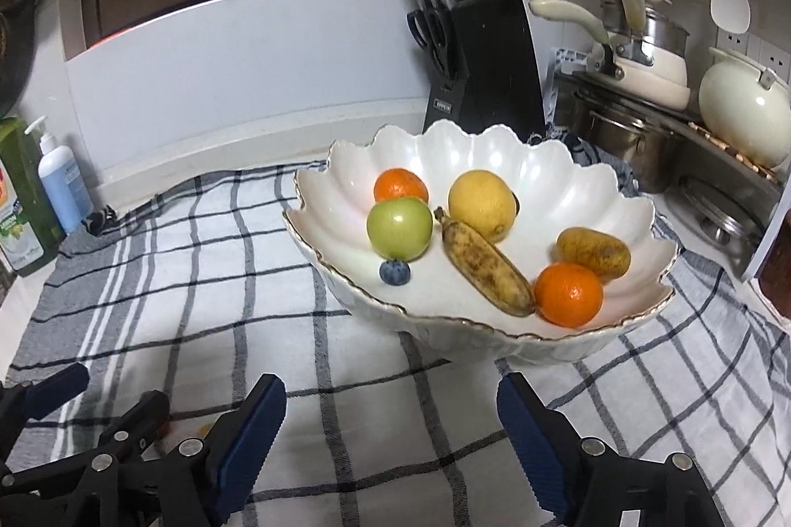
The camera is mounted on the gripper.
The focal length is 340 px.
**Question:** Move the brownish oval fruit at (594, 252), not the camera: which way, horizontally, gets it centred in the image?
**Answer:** Left

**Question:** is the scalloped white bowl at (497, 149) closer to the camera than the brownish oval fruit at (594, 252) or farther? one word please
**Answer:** Farther

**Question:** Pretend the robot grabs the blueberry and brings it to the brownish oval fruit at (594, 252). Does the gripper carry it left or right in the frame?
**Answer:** Right

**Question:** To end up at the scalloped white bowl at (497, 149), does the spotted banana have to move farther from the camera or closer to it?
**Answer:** Farther

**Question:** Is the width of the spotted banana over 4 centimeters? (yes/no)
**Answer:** No

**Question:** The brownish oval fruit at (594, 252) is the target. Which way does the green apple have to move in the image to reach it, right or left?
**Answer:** Right

